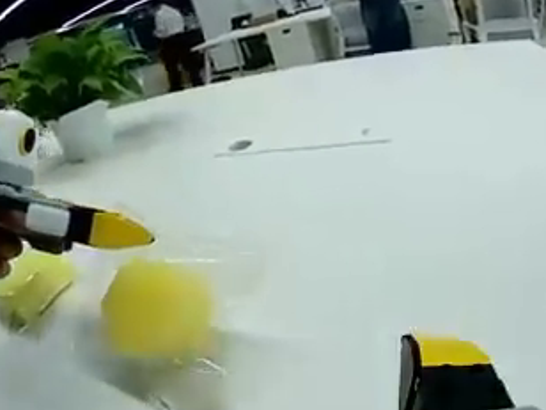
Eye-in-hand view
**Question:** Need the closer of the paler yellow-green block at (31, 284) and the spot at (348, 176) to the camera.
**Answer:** the paler yellow-green block at (31, 284)

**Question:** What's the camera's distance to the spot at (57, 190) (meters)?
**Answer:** 0.683 m

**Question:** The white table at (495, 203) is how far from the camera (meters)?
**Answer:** 0.331 m

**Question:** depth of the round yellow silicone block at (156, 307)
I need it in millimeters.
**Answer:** 242 mm

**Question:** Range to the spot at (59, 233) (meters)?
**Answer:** 0.241 m

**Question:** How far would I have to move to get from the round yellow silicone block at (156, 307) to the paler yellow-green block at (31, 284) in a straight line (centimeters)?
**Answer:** 19.8 cm

